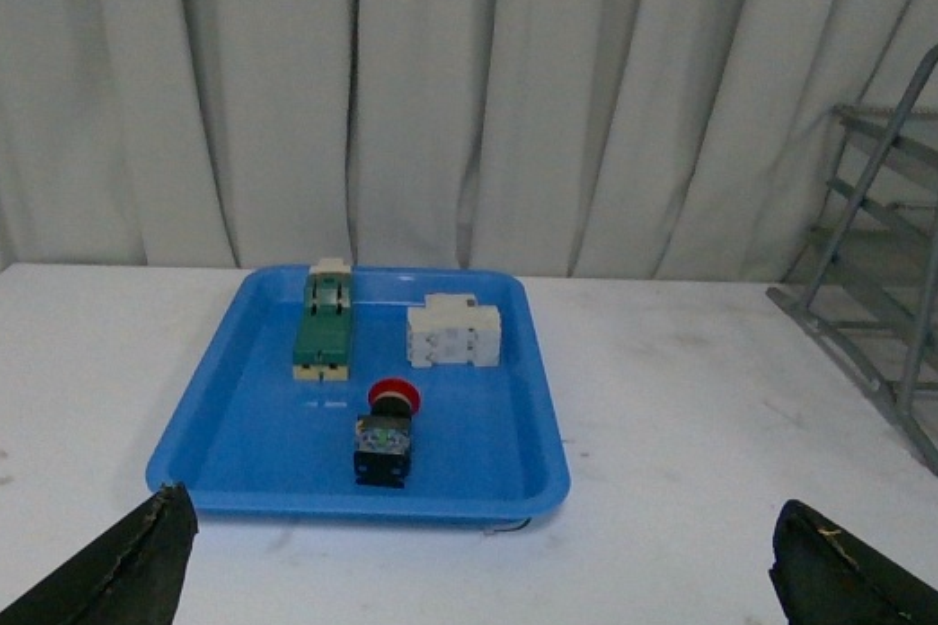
### Are the gripper fingertips closer than 60 cm to the blue tray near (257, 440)?
yep

